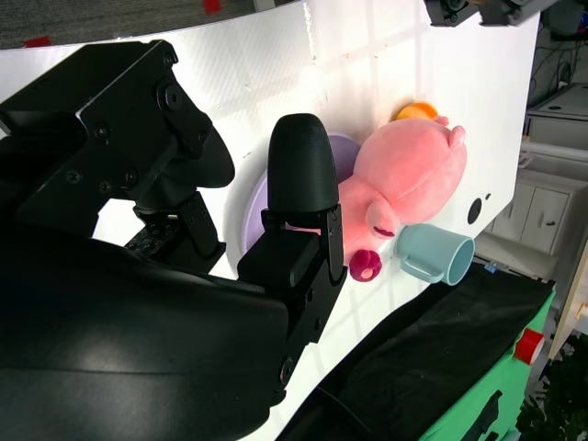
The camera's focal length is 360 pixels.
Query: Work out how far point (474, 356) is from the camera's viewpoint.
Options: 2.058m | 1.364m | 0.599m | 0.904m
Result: 0.904m
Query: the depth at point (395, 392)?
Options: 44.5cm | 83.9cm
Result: 83.9cm
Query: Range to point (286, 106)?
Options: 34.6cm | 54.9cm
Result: 34.6cm
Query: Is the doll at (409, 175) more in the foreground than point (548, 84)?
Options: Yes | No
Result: Yes
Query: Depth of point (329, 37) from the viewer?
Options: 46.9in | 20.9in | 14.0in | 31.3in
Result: 14.0in
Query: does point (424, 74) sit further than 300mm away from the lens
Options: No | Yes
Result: Yes
